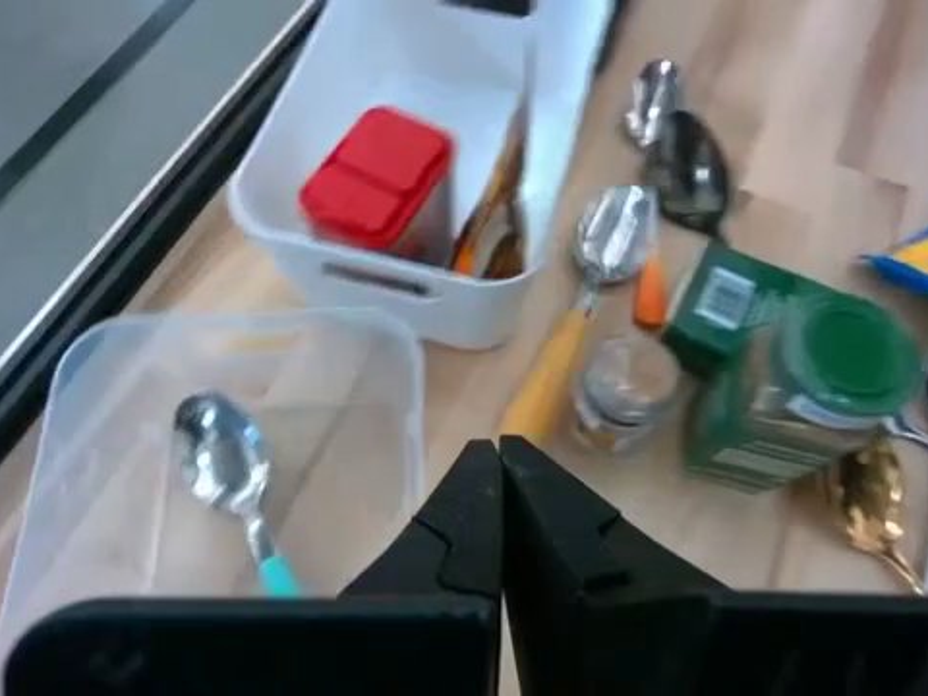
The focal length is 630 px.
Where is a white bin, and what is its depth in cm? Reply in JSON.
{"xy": [422, 57], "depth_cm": 39.0}
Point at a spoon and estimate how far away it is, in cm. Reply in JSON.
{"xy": [221, 445], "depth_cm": 27.8}
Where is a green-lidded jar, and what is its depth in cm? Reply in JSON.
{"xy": [822, 376], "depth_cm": 19.8}
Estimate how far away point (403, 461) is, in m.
0.299
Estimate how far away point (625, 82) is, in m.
0.395
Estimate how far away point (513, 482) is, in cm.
8.7
